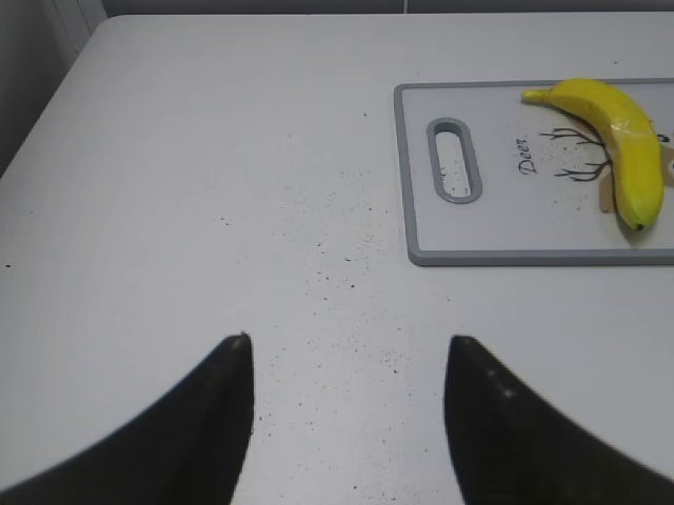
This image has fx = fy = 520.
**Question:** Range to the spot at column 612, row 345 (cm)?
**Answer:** 35.7

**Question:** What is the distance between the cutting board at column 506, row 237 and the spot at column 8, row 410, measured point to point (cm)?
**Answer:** 37.0

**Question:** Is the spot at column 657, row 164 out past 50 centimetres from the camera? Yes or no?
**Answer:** no

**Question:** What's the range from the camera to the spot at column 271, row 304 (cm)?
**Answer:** 38.2

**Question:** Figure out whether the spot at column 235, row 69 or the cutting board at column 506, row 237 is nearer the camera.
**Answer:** cutting board at column 506, row 237

